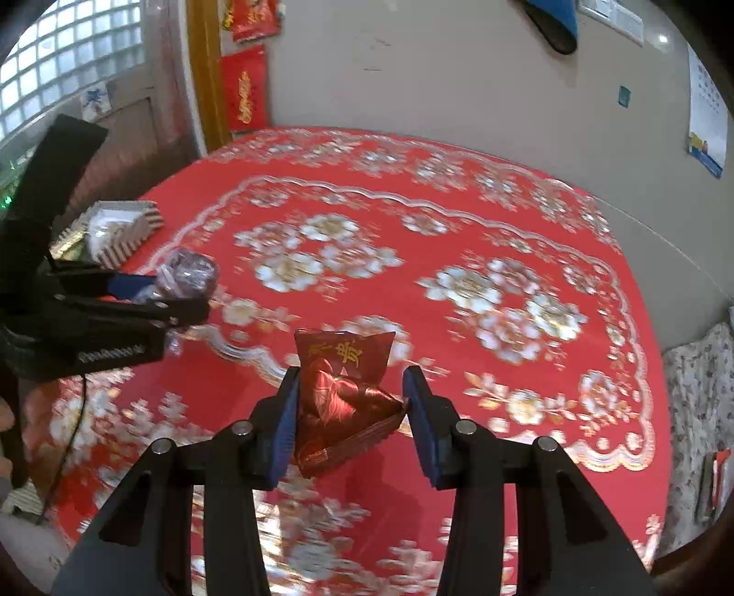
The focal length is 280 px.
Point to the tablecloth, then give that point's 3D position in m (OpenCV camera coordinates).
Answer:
[459, 206], at (0.140, -0.122, 0.337)

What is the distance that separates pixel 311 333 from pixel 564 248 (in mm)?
338

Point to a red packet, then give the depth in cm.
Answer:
[347, 394], 10.1 cm

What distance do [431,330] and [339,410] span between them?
131 millimetres

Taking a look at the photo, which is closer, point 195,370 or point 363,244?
point 195,370

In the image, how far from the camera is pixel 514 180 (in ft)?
1.367

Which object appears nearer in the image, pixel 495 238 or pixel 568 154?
pixel 495 238

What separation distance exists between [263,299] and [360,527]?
18.8 cm

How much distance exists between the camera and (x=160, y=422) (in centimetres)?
15.5

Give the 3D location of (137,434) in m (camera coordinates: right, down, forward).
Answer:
(-0.157, 0.099, 0.145)

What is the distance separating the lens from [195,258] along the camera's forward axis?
175mm

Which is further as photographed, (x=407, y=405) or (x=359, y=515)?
(x=359, y=515)

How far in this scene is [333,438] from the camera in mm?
96

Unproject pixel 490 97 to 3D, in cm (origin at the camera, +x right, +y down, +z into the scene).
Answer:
(28.4, -41.8, 41.7)

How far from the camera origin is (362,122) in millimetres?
571

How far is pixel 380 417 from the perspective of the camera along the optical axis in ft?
0.323

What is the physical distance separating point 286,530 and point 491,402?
0.155m

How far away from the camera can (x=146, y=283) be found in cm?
16.7

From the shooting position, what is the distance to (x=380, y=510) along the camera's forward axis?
0.418ft
